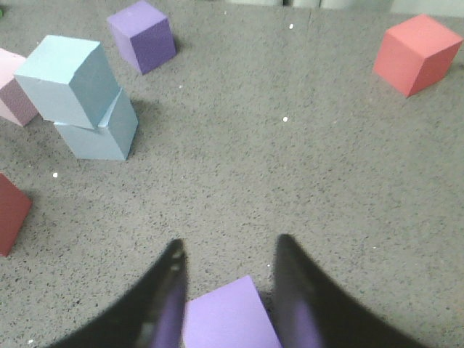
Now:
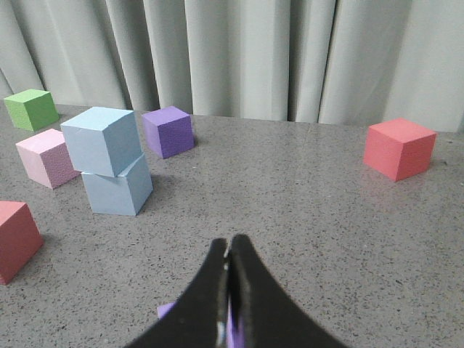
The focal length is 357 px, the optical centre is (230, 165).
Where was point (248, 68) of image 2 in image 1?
out of view
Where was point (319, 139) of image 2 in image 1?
[323, 35]
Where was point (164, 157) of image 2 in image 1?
[143, 72]
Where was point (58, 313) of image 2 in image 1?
[69, 286]
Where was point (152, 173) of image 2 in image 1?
[133, 97]
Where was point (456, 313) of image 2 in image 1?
[458, 262]
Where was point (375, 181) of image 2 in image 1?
[385, 99]
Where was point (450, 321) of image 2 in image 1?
[452, 271]
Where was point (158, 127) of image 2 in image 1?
[131, 39]
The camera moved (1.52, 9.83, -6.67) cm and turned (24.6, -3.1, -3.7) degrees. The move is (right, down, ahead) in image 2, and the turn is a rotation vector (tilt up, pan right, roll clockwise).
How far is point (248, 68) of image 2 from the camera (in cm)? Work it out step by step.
Same point in image 1: out of view, so can't triangulate
Depth: about 67.4 cm
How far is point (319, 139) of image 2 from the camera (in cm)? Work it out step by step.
Same point in image 1: (323, 35)
Lens distortion: small
With the camera's turn undone = (323, 35) rotated by (-24.6, 3.1, 3.7) degrees = (342, 199)
Parallax in y = 199 - 139 = 60 px
Pixels from centre = 199 - 165 = 34 px
Depth = (focal length * move down - pixels from centre * move ahead) / parallax = (357 * 9.83 - 34 * (-6.67)) / 60 = (3509.31 - (-226.78)) / 60 = 3736.09 / 60 = 62.3 cm
